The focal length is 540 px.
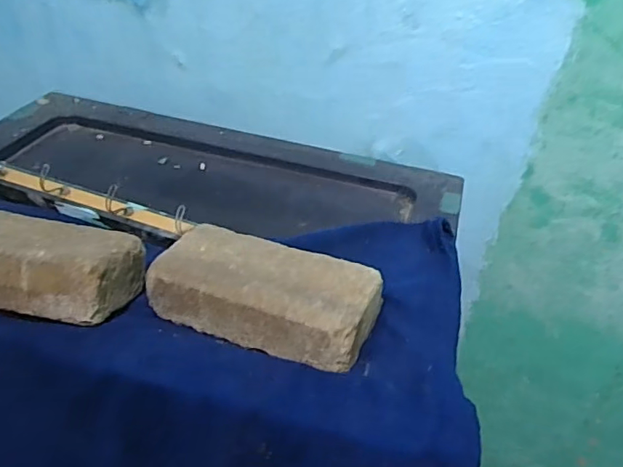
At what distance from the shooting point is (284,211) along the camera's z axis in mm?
717

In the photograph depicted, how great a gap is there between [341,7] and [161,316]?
50.4 centimetres

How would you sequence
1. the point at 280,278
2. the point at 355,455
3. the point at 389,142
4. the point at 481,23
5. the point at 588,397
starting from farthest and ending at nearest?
the point at 588,397 → the point at 389,142 → the point at 481,23 → the point at 280,278 → the point at 355,455

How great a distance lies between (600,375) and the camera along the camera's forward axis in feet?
3.013

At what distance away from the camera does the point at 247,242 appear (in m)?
0.544

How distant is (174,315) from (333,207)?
292 mm

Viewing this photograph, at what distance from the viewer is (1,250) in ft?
1.527

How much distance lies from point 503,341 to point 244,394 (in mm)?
663

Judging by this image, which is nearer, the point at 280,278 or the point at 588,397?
the point at 280,278

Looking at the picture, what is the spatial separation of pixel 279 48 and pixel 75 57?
36.9 cm

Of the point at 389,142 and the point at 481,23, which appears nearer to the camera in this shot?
the point at 481,23

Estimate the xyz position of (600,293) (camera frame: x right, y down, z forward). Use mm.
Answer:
(461, 96, 849)

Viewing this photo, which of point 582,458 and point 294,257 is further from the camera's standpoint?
point 582,458

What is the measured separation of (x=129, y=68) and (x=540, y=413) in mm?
969

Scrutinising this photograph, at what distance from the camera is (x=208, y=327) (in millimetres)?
508

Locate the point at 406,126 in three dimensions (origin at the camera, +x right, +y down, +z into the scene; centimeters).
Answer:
(14.4, -16.0, 82.5)

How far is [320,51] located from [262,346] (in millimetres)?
500

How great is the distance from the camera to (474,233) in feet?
2.903

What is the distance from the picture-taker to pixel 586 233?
2.645 feet

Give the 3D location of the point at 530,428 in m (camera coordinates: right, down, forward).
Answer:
(0.434, 0.387, 1.035)

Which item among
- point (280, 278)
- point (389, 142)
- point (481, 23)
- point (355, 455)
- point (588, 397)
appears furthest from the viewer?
point (588, 397)

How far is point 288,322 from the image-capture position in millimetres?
462

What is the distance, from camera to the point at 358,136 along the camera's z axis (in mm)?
854
